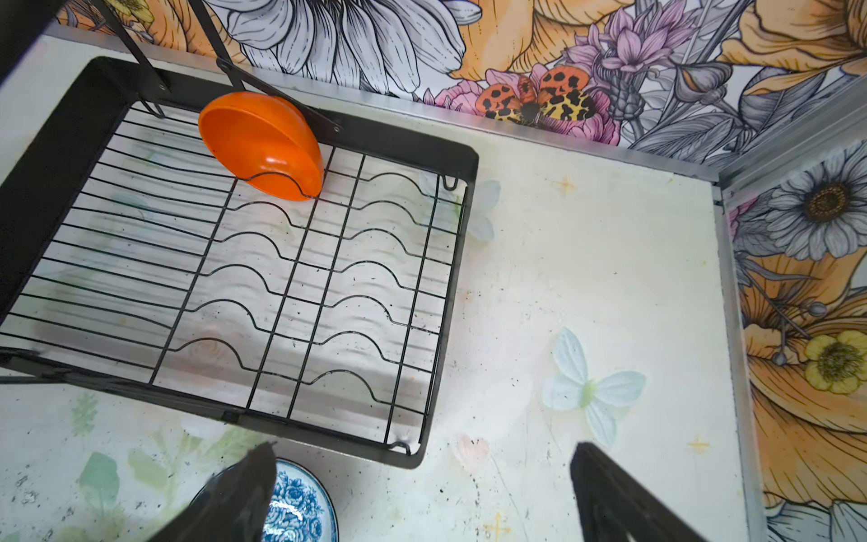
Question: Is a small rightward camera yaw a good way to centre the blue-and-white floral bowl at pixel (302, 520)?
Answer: no

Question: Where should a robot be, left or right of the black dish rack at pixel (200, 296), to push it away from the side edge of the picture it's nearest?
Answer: left

